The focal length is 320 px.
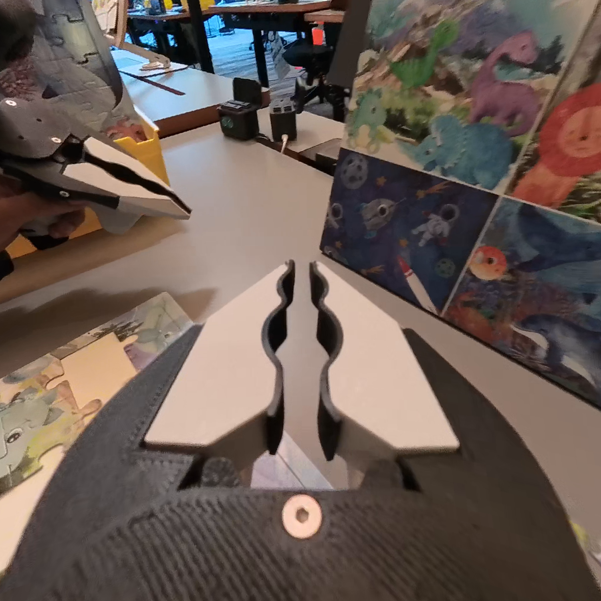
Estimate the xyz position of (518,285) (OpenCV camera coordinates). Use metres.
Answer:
(0.160, -0.011, 0.235)

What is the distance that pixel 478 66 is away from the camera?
0.213 m

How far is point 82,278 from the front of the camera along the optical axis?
36.3cm

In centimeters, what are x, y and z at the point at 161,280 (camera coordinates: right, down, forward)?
(-15.1, -2.2, 35.2)

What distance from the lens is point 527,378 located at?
24.2 cm

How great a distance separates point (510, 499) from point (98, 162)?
0.343m

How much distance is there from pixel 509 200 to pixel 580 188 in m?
0.038

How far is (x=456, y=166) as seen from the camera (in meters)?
0.241

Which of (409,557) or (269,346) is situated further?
(269,346)

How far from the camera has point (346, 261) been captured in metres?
0.340

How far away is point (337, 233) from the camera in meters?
0.338

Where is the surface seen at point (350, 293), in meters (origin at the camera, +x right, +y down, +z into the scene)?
(0.017, -0.002, 0.110)

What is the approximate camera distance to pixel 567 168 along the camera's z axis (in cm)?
19.7

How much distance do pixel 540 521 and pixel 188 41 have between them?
482.0 cm

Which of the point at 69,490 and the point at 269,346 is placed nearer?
the point at 69,490

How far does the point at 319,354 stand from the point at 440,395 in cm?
19.9

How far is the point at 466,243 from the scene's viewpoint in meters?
0.252

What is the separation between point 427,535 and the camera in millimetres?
49

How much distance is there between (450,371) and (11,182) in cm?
34.1
